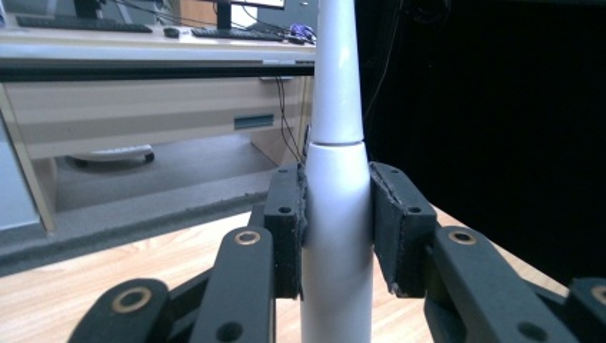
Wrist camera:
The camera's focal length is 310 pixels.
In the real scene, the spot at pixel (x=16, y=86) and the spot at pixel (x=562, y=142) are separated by 1.73 meters, point to point.
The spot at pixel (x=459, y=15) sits 1.21 meters from the camera.
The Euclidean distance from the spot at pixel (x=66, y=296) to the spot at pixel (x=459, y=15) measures 1.45 meters.
